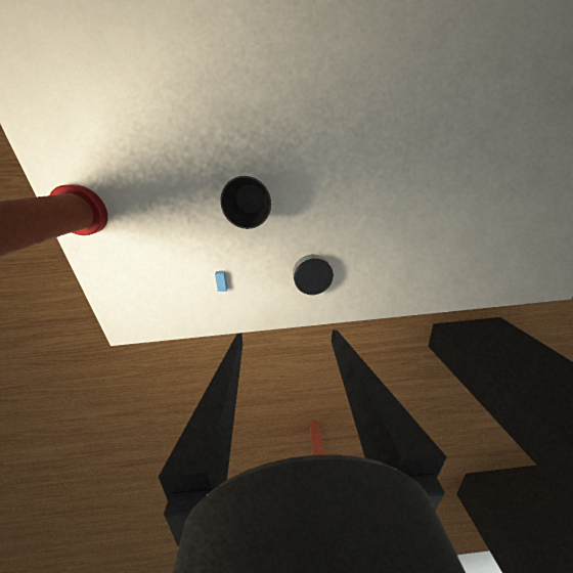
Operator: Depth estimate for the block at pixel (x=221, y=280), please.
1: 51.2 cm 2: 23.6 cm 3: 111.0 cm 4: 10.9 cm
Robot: 1
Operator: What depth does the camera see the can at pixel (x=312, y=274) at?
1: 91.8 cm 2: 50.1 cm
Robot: 2
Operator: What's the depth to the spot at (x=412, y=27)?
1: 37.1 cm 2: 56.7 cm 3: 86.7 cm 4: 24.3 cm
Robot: 1
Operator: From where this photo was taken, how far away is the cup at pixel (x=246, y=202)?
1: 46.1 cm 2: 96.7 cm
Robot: 1
